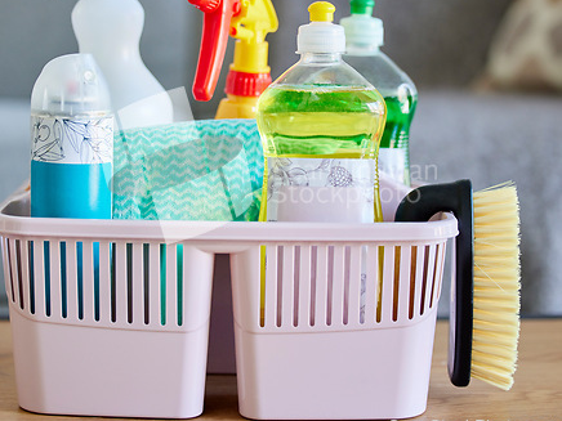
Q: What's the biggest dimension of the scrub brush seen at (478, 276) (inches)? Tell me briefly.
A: Best guess, 5.3 inches.
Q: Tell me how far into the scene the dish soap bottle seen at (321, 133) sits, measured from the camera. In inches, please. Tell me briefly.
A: Around 33.5 inches.
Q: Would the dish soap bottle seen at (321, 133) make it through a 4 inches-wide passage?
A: Yes
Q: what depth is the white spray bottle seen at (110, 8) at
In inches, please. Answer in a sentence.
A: The white spray bottle seen at (110, 8) sits about 36.9 inches away.
